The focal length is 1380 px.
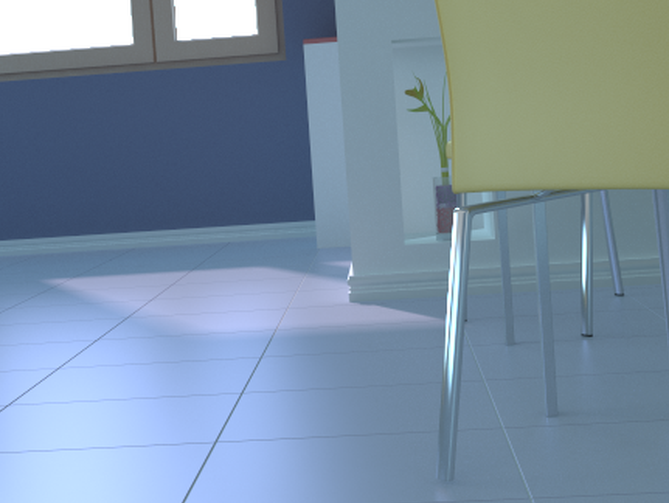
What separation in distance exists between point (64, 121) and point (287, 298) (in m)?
2.37

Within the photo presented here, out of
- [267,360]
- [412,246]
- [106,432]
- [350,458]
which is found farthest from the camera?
[412,246]

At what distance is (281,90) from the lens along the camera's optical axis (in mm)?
5501

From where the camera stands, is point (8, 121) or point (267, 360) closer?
point (267, 360)

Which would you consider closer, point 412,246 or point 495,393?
point 495,393

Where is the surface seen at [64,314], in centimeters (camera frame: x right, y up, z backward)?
(-68, -16, -345)

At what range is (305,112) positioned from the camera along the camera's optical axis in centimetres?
551

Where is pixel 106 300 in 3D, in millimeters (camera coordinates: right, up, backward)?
(-619, -133, -3712)

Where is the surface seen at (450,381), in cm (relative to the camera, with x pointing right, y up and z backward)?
(13, -15, -159)

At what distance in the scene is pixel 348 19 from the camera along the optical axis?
3.29 metres

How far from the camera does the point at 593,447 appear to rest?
173 centimetres

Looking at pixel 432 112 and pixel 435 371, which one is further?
pixel 432 112

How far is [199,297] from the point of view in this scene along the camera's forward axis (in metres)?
3.64

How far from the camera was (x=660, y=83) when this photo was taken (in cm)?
135

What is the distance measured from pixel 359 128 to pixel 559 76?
1889mm

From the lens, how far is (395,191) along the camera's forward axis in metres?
3.32

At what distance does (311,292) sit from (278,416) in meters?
1.56

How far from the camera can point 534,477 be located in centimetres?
160

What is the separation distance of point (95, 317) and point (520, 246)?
3.43 feet

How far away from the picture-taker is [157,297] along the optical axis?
12.2 ft

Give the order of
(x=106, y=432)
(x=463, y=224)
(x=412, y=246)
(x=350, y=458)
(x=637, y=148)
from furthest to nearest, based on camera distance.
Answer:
1. (x=412, y=246)
2. (x=106, y=432)
3. (x=350, y=458)
4. (x=463, y=224)
5. (x=637, y=148)

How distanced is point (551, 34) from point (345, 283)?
2.35 meters

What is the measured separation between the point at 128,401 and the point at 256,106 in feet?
11.1
